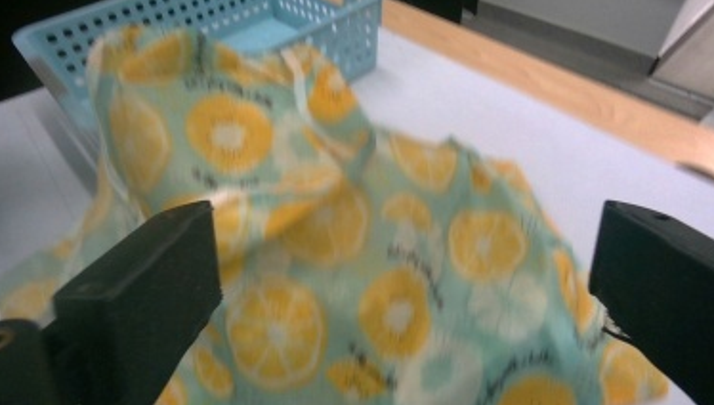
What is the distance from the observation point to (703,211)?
0.304m

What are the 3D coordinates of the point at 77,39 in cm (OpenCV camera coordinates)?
(-28.1, -16.5, 41.7)

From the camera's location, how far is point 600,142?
13.92 inches

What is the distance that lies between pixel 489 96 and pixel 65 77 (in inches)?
16.95

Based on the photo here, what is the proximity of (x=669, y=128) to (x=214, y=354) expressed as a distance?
0.439m

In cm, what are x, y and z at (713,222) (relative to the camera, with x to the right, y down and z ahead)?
(26.1, 1.5, 29.7)

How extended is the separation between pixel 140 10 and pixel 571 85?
475 millimetres

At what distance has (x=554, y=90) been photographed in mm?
440

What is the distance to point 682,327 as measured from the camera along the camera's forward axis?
70 mm

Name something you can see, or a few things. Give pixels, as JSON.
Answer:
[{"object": "cloth", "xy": [382, 281]}]

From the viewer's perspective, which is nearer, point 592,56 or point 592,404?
point 592,404

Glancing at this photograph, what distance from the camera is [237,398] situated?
21.9 cm

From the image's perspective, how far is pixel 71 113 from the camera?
29.4cm

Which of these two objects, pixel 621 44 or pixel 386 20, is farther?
pixel 621 44

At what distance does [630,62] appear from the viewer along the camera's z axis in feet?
4.904

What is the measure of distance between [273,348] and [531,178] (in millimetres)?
235

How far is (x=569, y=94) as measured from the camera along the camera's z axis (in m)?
0.435

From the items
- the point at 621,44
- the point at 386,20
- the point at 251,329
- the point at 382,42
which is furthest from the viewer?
the point at 621,44
